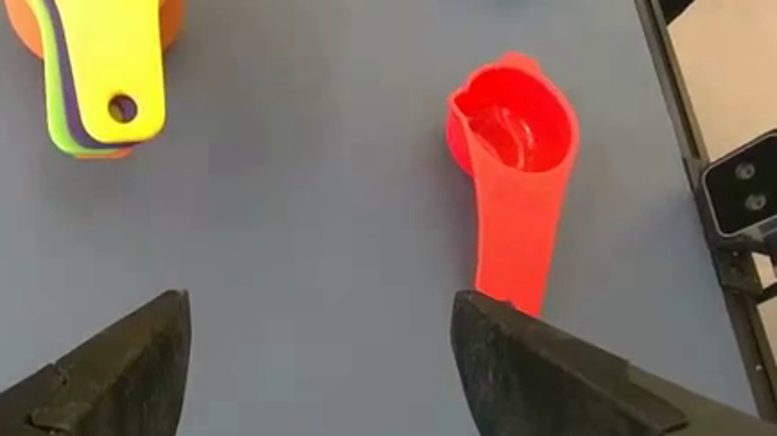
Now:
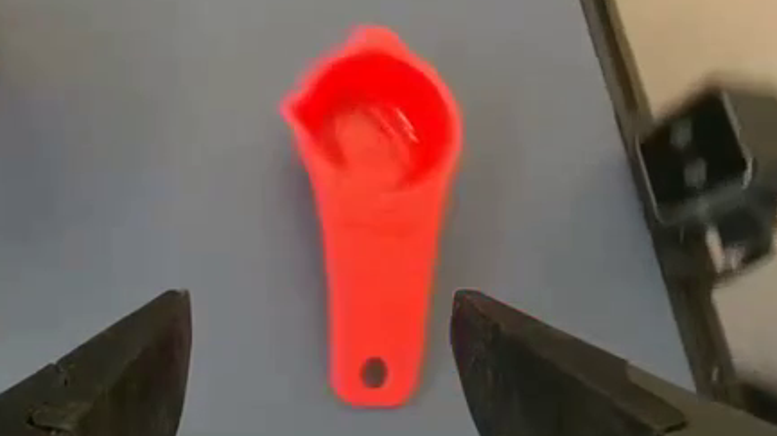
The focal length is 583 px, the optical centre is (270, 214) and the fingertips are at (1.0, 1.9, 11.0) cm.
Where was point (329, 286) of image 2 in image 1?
[475, 242]
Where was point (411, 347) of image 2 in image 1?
[534, 311]
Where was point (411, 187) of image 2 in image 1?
[543, 174]
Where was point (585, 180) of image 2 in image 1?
[658, 202]
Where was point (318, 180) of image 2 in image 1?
[472, 156]
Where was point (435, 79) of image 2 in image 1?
[560, 96]
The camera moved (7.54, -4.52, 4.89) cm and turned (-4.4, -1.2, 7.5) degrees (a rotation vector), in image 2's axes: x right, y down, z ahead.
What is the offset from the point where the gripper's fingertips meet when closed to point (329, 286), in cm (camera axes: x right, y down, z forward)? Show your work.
Match in image 1: (475, 242)
Lens distortion: small
Corrected for the turn = (475, 242) rotated by (4.4, 1.2, -7.5) degrees = (488, 169)
Parallax in x = 488 - 329 = 159 px
Pixels from centre = 488 - 270 = 218 px
Depth = (focal length * move right - pixels from centre * move ahead) / parallax = (583 * 7.54 - 218 * 4.89) / 159 = (4395.82 - 1066.02) / 159 = 3329.8 / 159 = 20.9 cm
Right of the camera = (x - centre x) * depth / focal length = (329 - 270) * 20.9 / 583 = 2.1 cm
Down from the camera = (y - centre y) * depth / focal length = (286 - 214) * 20.9 / 583 = 2.6 cm
From the fingertips = (right, down, depth) - fingertips = (2.1, 2.6, 20.9) - (1.0, 1.9, 11.0) = (1.1, 0.7, 9.9) cm
Would the fingertips close on that exact spot? no
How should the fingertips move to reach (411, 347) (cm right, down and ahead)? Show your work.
Match in image 1: (534, 311)
Lens distortion: small
Corrected for the turn = (534, 311) rotated by (4.4, 1.2, -7.5) degrees = (554, 230)
Parallax in x = 554 - 411 = 143 px
Pixels from centre = 554 - 270 = 284 px
Depth = (focal length * move right - pixels from centre * move ahead) / parallax = (583 * 7.54 - 284 * 4.89) / 143 = (4395.82 - 1388.76) / 143 = 3007.06 / 143 = 21.0 cm
Right of the camera = (x - centre x) * depth / focal length = (411 - 270) * 21.0 / 583 = 5.1 cm
Down from the camera = (y - centre y) * depth / focal length = (347 - 214) * 21.0 / 583 = 4.8 cm
From the fingertips = (right, down, depth) - fingertips = (5.1, 4.8, 21.0) - (1.0, 1.9, 11.0) = (4.1, 2.9, 10.0) cm
Would the fingertips close on that exact spot? no
